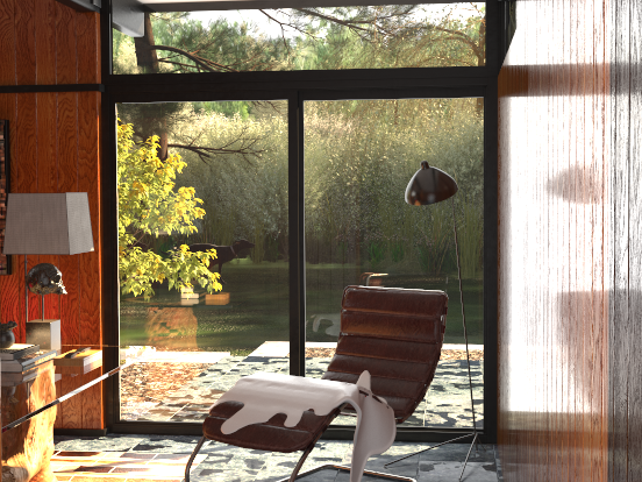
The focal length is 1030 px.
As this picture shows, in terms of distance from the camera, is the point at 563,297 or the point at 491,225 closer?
the point at 563,297

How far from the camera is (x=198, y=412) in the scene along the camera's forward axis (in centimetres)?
580

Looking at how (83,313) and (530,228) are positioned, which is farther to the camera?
(83,313)

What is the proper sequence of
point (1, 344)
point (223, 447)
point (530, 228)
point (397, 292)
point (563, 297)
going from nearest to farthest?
point (563, 297), point (530, 228), point (1, 344), point (397, 292), point (223, 447)

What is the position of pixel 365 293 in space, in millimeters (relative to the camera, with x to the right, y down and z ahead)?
(225, 266, 5187)

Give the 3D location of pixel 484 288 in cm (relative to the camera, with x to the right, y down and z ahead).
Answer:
(89, 25, 560)

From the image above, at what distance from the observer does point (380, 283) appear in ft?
18.6

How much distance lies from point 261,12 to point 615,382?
448cm

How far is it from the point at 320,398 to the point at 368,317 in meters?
0.95

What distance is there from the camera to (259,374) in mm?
4626

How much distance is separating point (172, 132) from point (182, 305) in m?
0.97

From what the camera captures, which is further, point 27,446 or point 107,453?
point 107,453

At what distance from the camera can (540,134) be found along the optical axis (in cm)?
278

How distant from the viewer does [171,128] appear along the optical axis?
5746 millimetres

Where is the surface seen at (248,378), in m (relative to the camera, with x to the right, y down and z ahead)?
(-0.32, 0.61, 4.57)

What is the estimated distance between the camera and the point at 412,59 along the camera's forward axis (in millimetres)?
5558

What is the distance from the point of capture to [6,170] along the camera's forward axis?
18.8ft

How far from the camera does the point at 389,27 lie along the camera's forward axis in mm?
5565

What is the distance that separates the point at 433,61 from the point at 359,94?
44cm

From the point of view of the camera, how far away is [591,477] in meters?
1.75

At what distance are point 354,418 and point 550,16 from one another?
362 cm

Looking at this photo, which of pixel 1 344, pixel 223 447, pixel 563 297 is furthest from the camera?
pixel 223 447

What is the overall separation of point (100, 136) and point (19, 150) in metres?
0.47
